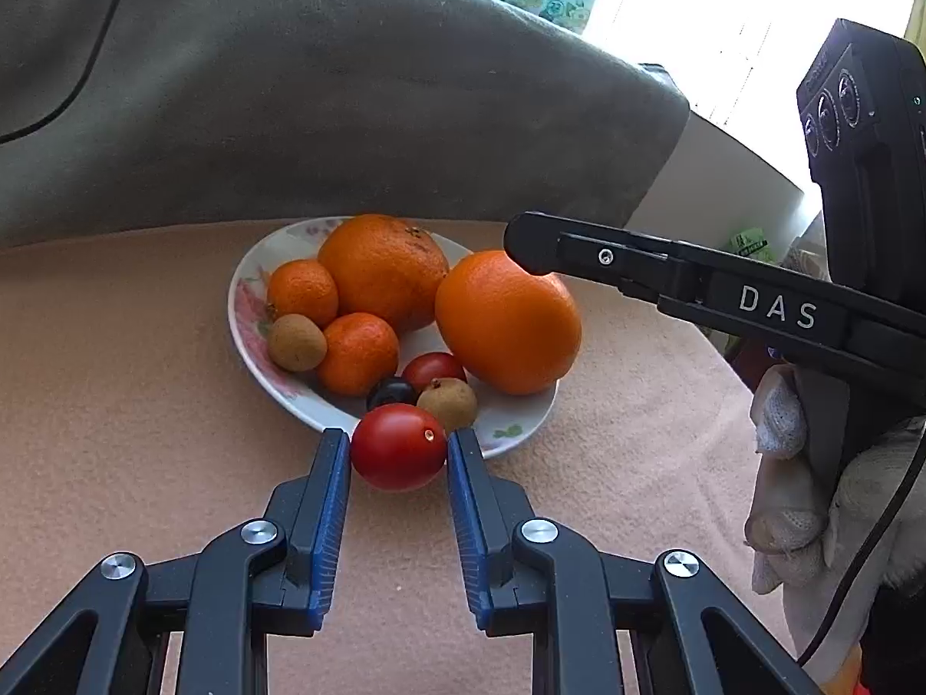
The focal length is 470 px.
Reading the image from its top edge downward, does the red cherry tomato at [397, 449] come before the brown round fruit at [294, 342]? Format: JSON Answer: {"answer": "no"}
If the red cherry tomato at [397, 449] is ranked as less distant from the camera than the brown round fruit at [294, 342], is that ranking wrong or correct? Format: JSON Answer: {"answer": "correct"}
